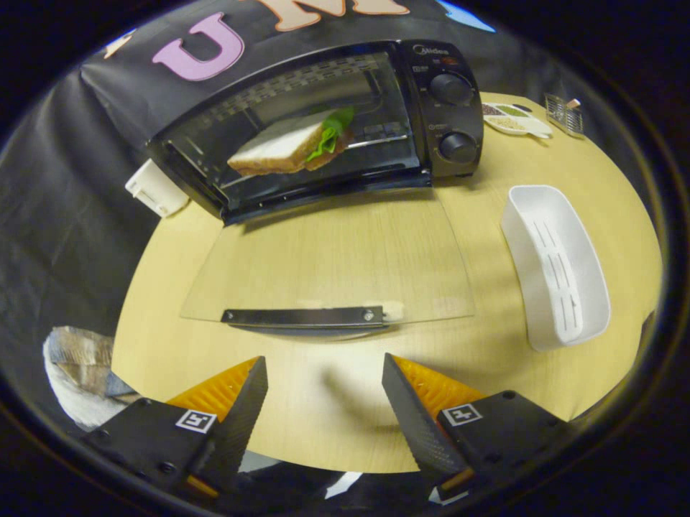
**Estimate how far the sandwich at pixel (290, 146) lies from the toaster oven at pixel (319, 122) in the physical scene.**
0.046 meters

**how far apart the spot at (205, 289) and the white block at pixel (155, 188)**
0.341 meters

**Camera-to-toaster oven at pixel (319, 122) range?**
0.196 meters

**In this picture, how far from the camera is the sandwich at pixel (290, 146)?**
0.187 meters

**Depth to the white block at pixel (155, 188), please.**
0.377 meters

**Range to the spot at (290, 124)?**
0.221 meters

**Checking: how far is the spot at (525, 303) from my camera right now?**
0.147 meters

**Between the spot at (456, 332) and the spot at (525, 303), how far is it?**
0.067 meters

